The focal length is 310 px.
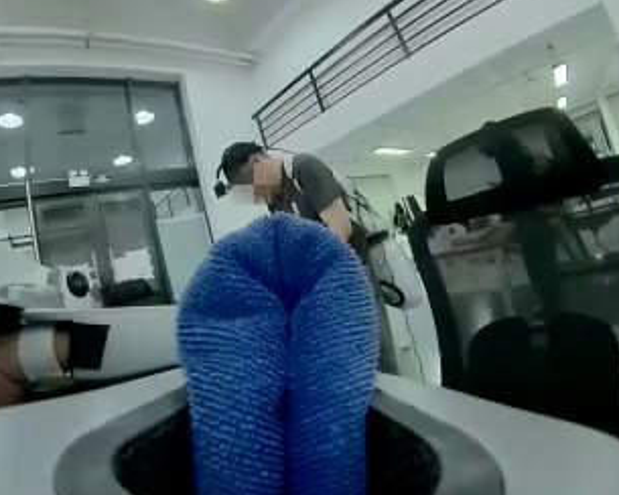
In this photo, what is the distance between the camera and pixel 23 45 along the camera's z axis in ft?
9.140

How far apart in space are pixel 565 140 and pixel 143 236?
4735 mm

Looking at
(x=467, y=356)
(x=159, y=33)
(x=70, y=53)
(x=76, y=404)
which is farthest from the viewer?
(x=159, y=33)

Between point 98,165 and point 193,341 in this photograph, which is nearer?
point 193,341

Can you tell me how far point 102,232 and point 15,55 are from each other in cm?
300.9

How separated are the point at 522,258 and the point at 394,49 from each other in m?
3.795

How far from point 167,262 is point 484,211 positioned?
4.525 meters

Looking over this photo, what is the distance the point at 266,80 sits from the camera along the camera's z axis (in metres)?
5.099

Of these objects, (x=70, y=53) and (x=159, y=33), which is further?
(x=159, y=33)

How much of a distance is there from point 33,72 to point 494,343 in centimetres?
580.7

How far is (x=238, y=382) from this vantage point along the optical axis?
0.253 feet

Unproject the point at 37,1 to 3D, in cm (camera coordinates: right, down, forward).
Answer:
(-376.8, -336.9, 248.7)

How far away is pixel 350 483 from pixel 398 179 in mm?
6559

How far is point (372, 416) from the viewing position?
0.273ft

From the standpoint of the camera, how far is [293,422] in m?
0.081

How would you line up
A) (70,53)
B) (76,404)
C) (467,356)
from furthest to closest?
(70,53), (467,356), (76,404)

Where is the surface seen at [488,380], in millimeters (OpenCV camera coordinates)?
(376, 284, 587)

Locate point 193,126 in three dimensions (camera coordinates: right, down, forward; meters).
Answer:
(-1.930, -2.010, 4.650)

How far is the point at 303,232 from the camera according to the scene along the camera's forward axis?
0.315ft

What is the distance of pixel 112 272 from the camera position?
149.19 inches

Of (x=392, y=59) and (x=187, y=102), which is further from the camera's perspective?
(x=187, y=102)

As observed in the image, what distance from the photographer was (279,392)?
0.082 m

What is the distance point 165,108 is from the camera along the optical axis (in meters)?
4.672
